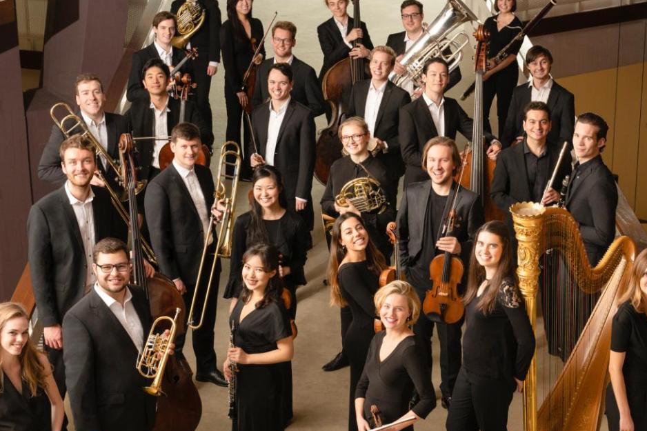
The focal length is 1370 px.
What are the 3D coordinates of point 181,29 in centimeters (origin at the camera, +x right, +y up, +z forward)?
(-104, 137, 1018)

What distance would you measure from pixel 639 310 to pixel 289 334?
63.6 inches

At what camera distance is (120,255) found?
6022mm

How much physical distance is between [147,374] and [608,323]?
215cm

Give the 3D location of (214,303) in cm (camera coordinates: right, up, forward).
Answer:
(-65, -53, 817)

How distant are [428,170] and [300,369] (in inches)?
67.9

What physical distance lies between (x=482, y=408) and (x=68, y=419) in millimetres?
2437

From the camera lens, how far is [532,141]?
7791 mm

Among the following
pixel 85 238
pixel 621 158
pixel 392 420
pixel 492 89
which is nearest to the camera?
pixel 392 420

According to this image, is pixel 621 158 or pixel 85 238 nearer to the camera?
pixel 85 238

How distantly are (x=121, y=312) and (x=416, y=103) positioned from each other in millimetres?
2912

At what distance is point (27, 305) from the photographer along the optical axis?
7.47m

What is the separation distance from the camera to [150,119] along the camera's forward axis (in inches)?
334

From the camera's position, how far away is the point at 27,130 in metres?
12.1

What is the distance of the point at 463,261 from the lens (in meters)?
7.09

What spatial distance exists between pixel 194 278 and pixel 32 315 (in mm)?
961

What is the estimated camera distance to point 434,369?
8.26m

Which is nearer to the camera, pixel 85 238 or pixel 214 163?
pixel 85 238

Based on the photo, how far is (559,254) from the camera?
257 inches

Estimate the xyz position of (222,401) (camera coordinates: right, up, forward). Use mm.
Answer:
(-591, -1086, 8000)

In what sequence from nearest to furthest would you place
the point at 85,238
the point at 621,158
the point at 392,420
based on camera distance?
1. the point at 392,420
2. the point at 85,238
3. the point at 621,158

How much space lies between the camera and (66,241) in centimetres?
701

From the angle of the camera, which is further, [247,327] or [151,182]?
[151,182]
